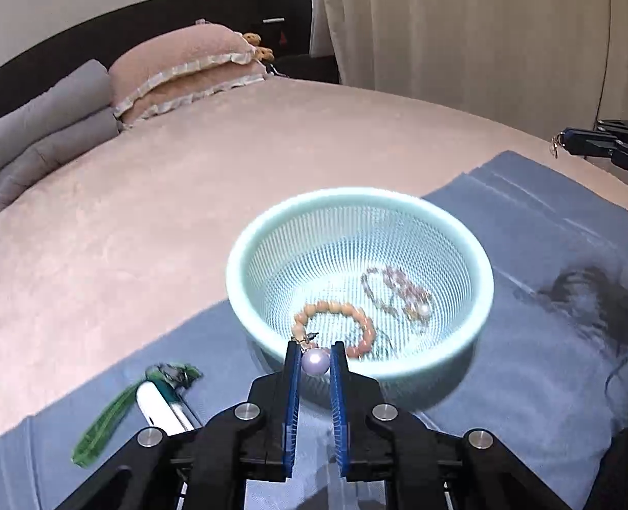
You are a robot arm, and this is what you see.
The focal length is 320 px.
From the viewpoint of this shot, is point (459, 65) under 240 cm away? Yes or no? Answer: yes
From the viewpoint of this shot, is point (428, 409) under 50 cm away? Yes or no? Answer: yes
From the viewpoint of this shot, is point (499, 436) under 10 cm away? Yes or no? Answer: no
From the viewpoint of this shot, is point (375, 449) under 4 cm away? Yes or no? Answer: no
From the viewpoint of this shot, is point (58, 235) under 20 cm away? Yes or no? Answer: no
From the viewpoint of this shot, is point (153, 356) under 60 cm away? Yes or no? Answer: yes
